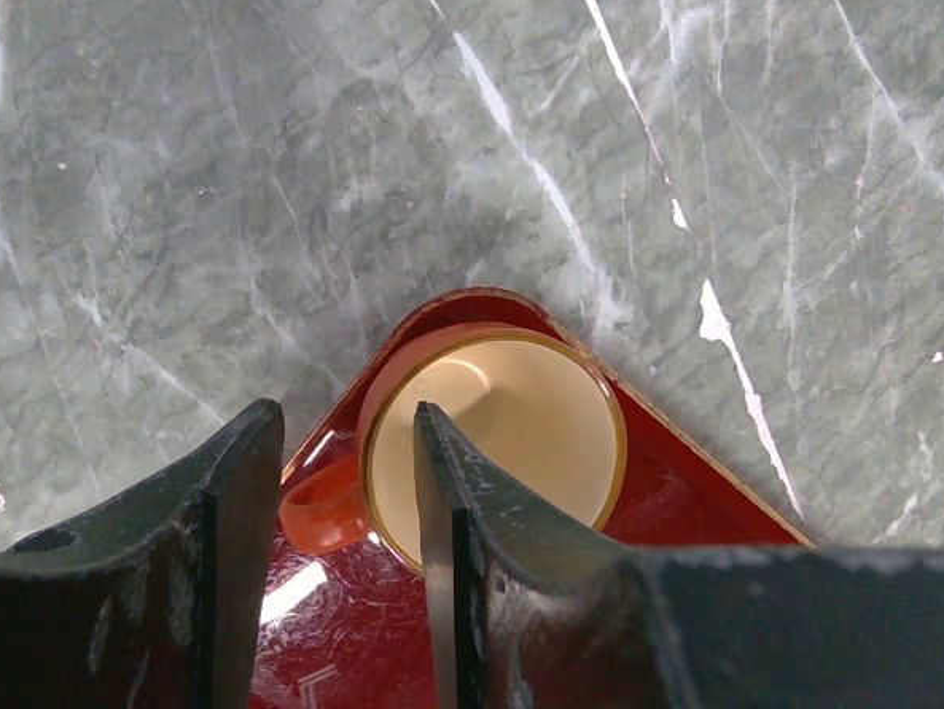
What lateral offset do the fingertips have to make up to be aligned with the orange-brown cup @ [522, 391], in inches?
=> right: 1.6 in
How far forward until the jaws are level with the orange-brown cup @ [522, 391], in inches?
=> 0.4 in
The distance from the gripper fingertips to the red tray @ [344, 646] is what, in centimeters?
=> 11.7 cm
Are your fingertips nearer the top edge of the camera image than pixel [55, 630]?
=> yes
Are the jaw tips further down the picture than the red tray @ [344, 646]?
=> no
